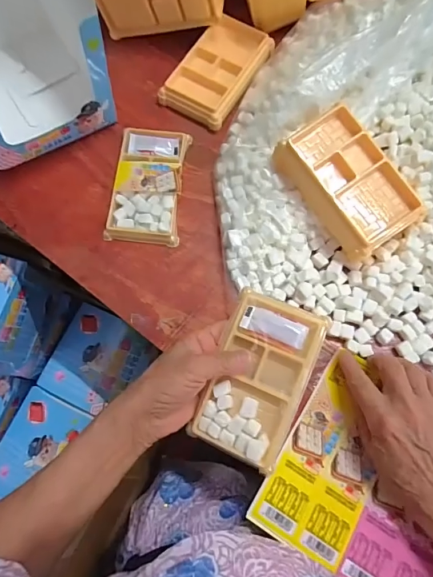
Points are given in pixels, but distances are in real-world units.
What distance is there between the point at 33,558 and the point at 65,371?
341mm

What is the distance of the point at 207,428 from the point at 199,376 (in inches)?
2.23

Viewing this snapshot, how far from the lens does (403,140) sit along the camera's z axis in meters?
0.43

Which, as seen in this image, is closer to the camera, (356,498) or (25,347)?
(356,498)

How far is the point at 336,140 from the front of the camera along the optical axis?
0.38 metres

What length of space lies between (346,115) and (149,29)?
0.910 feet

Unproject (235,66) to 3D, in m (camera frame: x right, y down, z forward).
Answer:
(0.023, -0.263, 0.457)

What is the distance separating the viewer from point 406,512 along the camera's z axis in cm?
33.7

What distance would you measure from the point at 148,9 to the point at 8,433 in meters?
0.61

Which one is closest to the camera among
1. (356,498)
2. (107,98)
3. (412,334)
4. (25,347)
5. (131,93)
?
(356,498)

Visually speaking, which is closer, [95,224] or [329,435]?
[329,435]

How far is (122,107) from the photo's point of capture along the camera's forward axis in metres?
0.47

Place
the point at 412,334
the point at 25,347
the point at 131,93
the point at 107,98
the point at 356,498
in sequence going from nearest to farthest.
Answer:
1. the point at 356,498
2. the point at 412,334
3. the point at 107,98
4. the point at 131,93
5. the point at 25,347

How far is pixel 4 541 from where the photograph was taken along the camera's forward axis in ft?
0.87

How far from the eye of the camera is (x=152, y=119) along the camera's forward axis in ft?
1.52

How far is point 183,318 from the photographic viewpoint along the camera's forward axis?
0.39 meters

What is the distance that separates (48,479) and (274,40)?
1.724 ft

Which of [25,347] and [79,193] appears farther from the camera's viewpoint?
[25,347]

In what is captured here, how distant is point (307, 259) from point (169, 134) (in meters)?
0.21

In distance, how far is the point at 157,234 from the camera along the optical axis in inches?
15.83

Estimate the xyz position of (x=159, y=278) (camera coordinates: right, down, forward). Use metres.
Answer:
(-0.059, -0.010, 0.403)

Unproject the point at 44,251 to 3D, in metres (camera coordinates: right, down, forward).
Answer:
(-0.182, -0.039, 0.407)

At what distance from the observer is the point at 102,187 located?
1.414ft
